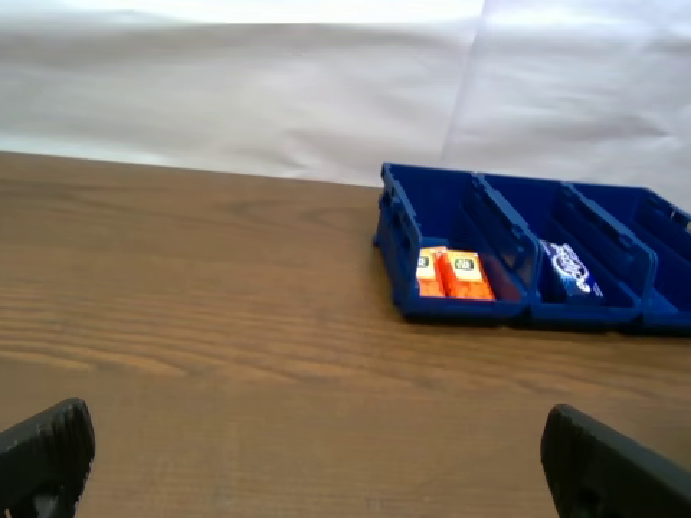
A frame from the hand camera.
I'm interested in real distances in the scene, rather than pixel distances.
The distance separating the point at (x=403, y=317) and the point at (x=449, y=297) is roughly 4.2 cm.
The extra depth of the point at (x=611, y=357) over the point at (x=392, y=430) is 10.1 cm.
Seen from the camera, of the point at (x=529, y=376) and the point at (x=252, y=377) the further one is the point at (x=529, y=376).
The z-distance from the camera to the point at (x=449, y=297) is 39.9 cm.
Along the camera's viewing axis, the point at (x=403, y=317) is 40.4 cm out.
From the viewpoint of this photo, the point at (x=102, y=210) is 47.3 cm away.
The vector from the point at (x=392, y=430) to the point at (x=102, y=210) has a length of 37.1 cm.
